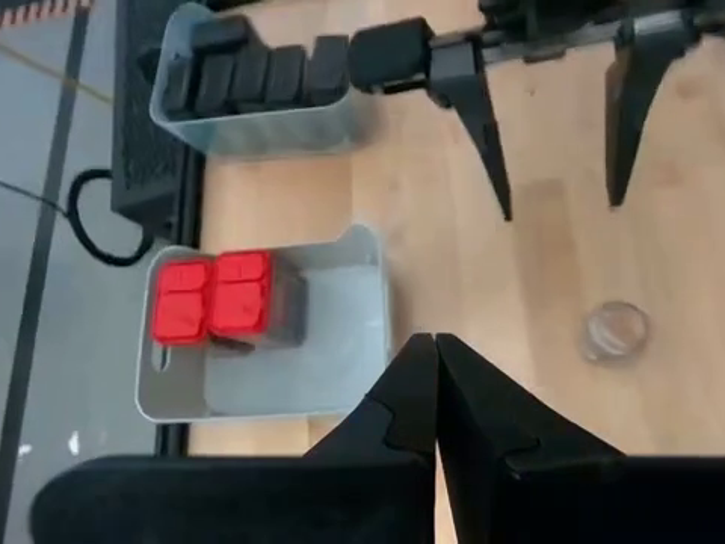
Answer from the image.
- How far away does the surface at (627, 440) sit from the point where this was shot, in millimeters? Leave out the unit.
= 343
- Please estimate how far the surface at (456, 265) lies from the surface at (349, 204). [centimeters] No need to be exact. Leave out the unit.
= 12
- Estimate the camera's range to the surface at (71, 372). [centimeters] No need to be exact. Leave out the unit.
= 156
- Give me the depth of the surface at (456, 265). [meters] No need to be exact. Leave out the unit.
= 0.42
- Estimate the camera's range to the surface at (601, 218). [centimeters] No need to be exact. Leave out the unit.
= 40
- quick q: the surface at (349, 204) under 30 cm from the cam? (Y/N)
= N
